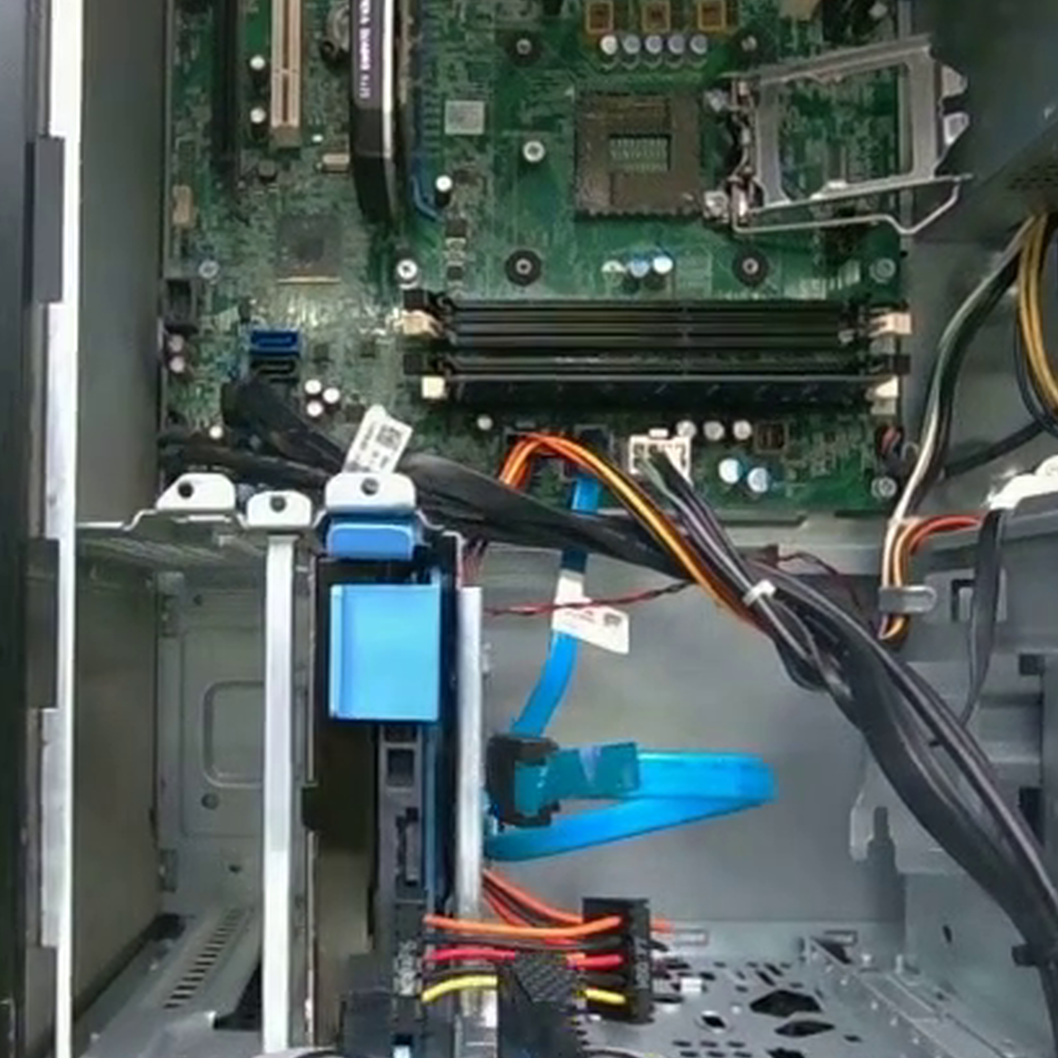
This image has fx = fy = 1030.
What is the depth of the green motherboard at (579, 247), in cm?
34.3
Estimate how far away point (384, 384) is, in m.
0.342
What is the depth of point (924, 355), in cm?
34.3
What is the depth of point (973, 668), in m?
0.265
